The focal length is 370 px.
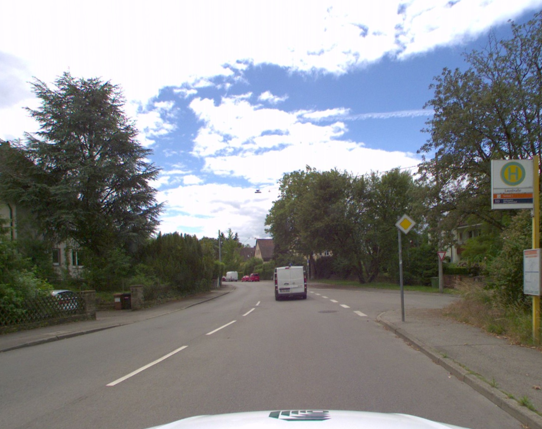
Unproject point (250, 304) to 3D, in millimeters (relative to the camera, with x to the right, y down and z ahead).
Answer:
(-1068, 4740, 19030)

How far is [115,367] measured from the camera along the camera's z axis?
20.6ft

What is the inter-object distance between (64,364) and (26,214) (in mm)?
20712

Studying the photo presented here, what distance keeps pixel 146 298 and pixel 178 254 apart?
5.13m

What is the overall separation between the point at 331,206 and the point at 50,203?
2315cm

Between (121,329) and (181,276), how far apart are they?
11.9 m

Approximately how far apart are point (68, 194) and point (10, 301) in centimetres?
1214

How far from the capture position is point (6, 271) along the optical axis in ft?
42.3

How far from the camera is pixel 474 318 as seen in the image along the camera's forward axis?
332 inches

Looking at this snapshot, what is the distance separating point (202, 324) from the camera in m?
11.8

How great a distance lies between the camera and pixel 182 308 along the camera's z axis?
19.5 metres

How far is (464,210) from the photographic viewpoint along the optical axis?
10934 mm

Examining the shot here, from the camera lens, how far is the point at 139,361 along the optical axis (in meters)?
6.58

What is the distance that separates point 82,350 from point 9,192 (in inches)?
803

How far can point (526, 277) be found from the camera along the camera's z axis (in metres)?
6.57

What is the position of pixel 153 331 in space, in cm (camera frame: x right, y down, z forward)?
(-359, 353, 1100)

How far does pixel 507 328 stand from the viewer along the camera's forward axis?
7.03 metres

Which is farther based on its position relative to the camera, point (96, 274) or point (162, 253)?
point (162, 253)

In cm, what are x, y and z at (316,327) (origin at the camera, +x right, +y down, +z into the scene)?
(130, 313, 989)

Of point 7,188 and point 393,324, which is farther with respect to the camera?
point 7,188

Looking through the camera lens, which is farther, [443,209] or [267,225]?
[267,225]

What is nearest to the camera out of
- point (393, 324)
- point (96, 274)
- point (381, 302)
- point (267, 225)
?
point (393, 324)

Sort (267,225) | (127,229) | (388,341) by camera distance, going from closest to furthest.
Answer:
(388,341)
(127,229)
(267,225)
